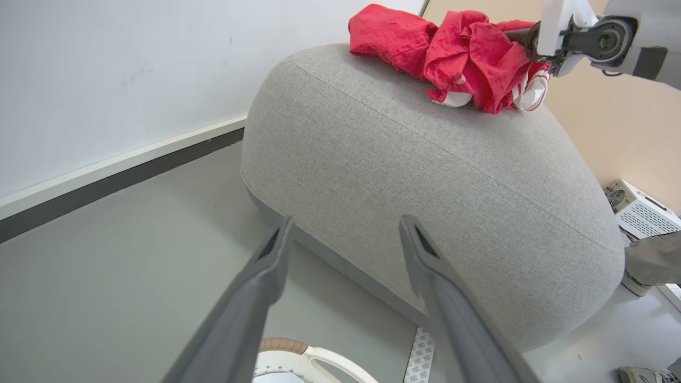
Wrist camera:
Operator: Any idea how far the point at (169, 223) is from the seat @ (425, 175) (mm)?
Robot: roughly 454 millimetres
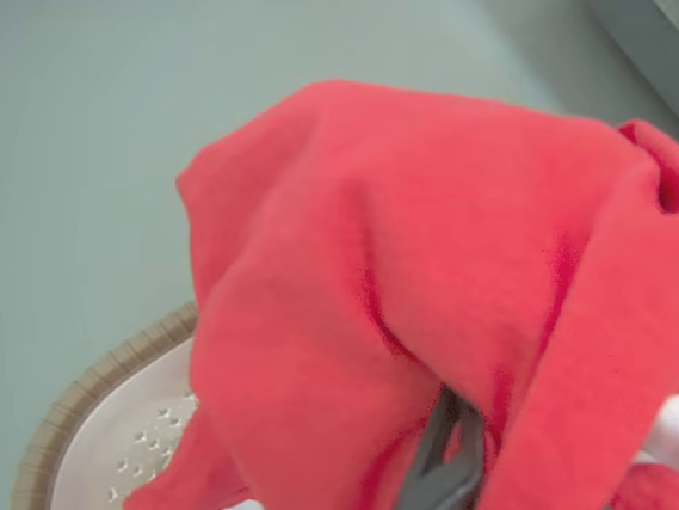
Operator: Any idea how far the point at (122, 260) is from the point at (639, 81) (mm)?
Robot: roughly 444 millimetres
